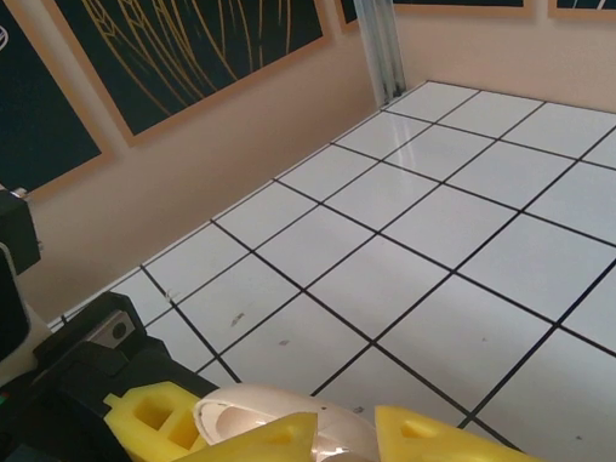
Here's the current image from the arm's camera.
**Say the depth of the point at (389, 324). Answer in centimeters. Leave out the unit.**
39.6

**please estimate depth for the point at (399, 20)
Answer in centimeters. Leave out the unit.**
72.5

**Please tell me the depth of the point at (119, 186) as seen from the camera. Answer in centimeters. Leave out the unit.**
61.3

